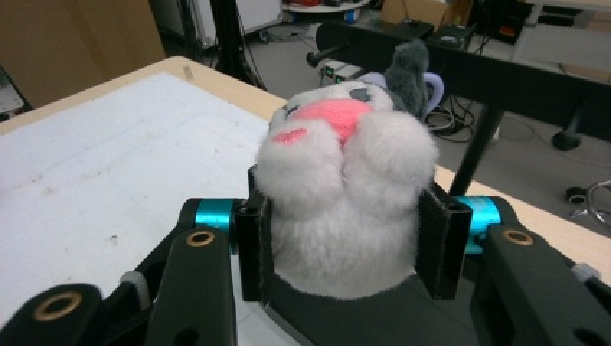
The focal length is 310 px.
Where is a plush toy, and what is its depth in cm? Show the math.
Pixel: (346, 156)
Endpoints: (255, 169), (416, 203)
Span in pixels = √((416 - 255)² + (203 - 169)²) = 165 px
Real span ≈ 4.6 cm
Distance from the camera = focal length · real span / span in pixels = 310 · 4.6 / 165 = 8.6 cm
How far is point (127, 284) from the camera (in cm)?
6.3
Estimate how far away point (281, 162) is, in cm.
8.6
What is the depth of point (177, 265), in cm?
6.0
